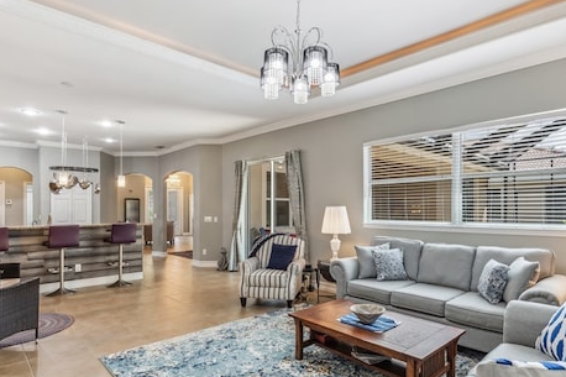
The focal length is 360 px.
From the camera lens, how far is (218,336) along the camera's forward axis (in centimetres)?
369

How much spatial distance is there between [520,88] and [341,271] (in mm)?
2795

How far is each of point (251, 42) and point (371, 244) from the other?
3.05 metres

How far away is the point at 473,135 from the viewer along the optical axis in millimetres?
4242

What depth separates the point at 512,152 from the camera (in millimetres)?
3920

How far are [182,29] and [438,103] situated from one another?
308 cm

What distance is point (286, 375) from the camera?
111 inches

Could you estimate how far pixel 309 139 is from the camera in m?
6.22

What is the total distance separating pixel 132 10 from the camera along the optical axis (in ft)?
11.0

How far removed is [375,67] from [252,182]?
159 inches

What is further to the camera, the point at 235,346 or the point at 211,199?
the point at 211,199

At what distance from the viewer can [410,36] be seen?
3.72 meters

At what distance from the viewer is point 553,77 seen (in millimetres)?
3591

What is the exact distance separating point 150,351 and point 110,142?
6792mm

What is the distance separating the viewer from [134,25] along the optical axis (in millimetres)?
3624

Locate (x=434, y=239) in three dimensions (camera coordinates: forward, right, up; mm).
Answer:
(4493, 1939, -651)

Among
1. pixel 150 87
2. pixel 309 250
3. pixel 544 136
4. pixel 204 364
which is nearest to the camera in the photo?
pixel 204 364

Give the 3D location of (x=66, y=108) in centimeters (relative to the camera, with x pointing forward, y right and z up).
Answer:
(596, -339, 124)

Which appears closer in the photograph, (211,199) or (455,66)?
(455,66)

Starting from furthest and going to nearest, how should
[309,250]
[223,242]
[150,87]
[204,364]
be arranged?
[223,242]
[309,250]
[150,87]
[204,364]

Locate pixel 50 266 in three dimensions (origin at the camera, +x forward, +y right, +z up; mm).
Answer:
(5839, -3649, -1240)

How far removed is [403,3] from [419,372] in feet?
9.54
